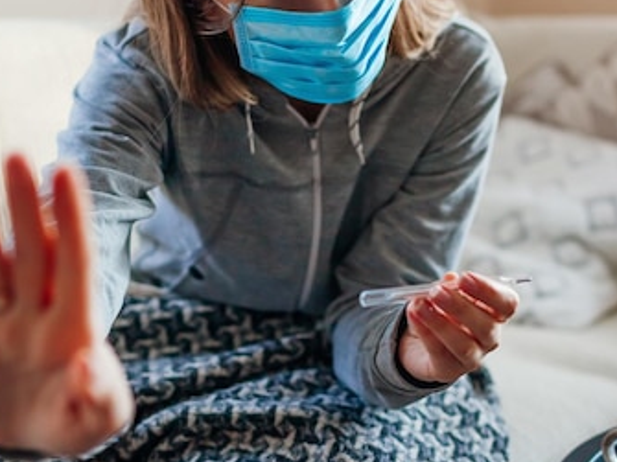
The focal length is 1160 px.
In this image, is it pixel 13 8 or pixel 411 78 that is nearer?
pixel 411 78

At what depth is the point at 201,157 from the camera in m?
1.05

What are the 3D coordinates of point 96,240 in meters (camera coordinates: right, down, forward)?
(-0.15, 0.01, 0.84)

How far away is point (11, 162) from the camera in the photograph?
597 mm

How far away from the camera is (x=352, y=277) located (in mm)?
1102

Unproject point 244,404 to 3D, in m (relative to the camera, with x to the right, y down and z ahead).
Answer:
(-0.05, 0.14, 0.97)

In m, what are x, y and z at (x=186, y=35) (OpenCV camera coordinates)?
(-0.10, -0.16, 0.97)

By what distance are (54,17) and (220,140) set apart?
2.59ft

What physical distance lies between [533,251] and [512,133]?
277mm

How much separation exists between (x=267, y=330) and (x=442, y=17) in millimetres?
345

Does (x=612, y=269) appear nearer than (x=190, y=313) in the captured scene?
No

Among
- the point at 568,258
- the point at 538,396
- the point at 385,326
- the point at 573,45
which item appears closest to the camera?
the point at 385,326

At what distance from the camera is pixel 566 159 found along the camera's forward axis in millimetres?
1797

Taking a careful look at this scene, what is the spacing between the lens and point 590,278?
1634 mm

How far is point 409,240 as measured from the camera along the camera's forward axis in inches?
42.8

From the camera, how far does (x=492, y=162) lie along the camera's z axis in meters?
1.85

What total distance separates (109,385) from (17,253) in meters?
0.09

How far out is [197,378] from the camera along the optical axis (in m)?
1.02

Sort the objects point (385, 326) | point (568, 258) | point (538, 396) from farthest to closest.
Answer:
point (568, 258) > point (538, 396) > point (385, 326)

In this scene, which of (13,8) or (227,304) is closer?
(227,304)

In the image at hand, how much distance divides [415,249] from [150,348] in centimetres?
26

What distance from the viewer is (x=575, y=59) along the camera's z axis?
1982mm

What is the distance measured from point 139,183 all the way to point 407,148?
28 cm
